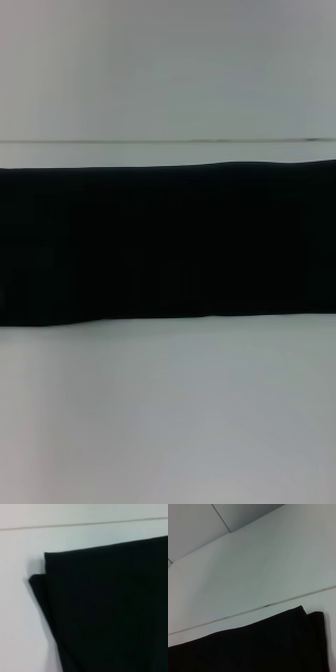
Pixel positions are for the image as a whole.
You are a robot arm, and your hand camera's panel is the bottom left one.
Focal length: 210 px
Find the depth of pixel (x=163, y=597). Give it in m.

0.296 meters

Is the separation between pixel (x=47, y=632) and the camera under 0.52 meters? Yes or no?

yes

